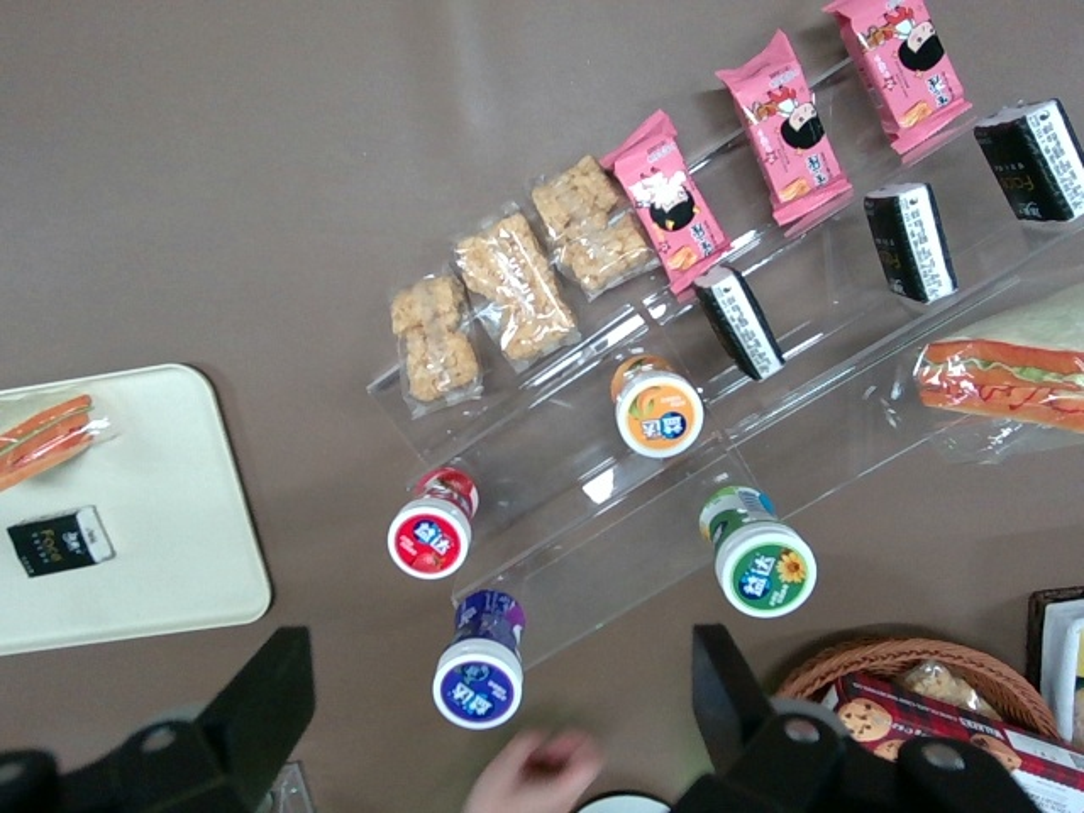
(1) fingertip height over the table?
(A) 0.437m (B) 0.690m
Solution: A
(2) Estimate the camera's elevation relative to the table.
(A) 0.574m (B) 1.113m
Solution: A
